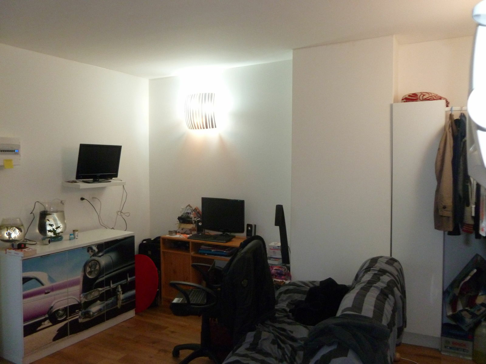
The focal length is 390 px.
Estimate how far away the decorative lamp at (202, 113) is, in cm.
423.9
